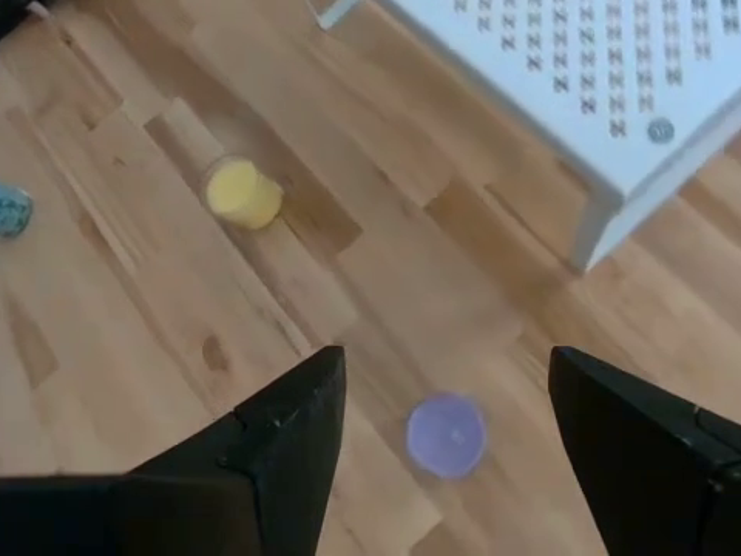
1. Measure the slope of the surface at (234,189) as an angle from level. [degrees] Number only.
5
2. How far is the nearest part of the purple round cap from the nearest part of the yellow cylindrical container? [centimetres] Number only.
18.7
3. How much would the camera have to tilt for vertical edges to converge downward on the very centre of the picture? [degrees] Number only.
21
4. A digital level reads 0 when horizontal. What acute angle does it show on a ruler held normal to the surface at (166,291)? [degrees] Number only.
90
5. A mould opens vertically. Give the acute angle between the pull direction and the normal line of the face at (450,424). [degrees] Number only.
3
